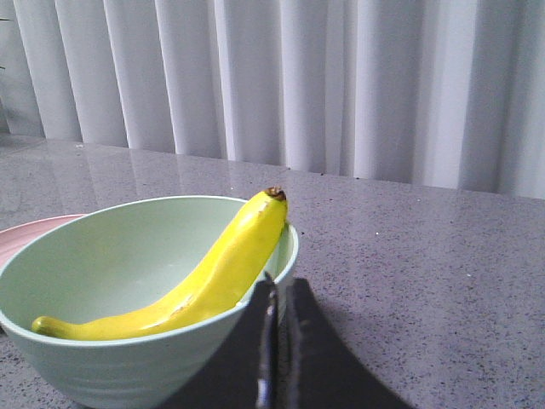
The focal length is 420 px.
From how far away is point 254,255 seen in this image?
0.29 meters

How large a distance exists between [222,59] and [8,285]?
0.57 meters

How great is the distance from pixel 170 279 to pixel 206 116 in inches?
20.70

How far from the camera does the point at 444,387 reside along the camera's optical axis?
0.941ft

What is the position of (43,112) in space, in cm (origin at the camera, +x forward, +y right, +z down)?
(106.2, -58.8, -20.9)

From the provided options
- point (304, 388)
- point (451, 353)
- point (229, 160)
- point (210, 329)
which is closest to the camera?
point (304, 388)

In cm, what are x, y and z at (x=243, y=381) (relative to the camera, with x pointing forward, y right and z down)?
(6.9, -0.5, 3.0)

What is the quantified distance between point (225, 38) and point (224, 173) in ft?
0.77

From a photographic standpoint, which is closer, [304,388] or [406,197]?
[304,388]

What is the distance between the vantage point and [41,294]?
0.972 feet

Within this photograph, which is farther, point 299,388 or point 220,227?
point 220,227

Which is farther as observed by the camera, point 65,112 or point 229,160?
point 65,112

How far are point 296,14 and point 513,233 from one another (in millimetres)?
440

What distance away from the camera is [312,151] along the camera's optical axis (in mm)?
743

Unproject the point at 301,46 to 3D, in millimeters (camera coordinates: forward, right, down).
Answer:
(672, 40, -239)

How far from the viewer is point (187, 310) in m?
0.27

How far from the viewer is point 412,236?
49.8 centimetres

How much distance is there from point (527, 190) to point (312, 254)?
1.180 ft

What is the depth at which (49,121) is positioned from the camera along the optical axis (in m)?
1.07

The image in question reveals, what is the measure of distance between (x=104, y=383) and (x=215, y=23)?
0.67 m

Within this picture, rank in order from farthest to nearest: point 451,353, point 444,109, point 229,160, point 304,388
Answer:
point 229,160 → point 444,109 → point 451,353 → point 304,388

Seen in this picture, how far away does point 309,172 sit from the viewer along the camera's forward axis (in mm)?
747

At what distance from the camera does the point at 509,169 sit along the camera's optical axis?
61.7 centimetres
